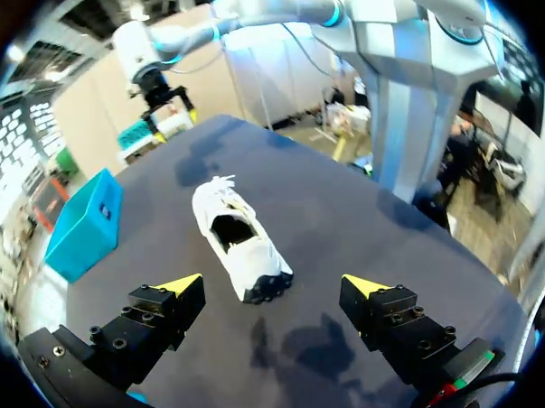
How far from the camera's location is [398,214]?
1.066ft

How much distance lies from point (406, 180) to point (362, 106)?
2.11 metres

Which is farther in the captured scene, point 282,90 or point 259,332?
point 282,90

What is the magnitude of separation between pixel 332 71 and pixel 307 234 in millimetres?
3034

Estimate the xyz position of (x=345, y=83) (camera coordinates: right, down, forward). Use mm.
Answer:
(1098, -1821, 2310)

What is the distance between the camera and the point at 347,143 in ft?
6.55

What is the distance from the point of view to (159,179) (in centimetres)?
61.4

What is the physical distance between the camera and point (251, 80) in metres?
1.95

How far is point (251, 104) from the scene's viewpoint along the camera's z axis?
215.1 cm

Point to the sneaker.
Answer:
(238,238)

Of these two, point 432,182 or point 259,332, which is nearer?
point 259,332

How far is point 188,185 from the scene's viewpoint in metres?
0.54

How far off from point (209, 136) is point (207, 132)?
2.95 inches

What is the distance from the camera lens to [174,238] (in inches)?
15.41

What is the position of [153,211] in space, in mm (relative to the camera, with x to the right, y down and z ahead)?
(-350, 22, 482)

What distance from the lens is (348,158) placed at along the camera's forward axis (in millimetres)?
1780

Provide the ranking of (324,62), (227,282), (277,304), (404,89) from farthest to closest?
1. (324,62)
2. (404,89)
3. (227,282)
4. (277,304)

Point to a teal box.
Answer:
(83,223)

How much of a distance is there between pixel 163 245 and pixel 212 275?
0.16 metres
